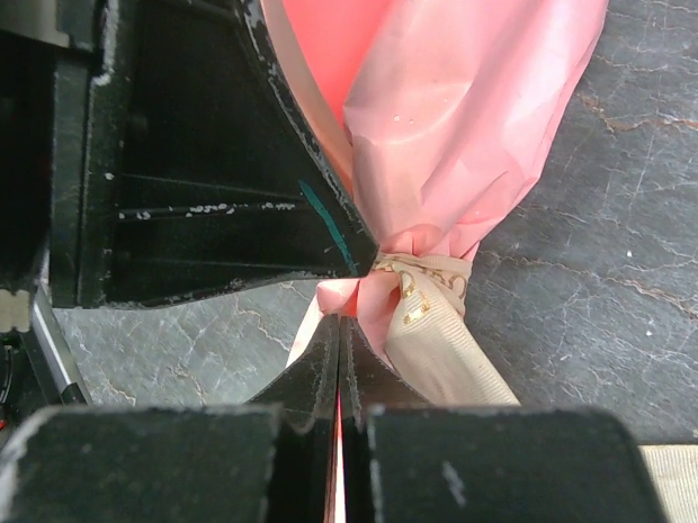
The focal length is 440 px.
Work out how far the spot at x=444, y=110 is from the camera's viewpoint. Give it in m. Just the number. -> 0.116
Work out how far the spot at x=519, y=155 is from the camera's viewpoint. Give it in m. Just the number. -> 0.135
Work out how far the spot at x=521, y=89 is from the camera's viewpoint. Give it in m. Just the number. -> 0.129
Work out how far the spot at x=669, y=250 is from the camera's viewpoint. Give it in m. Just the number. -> 0.156
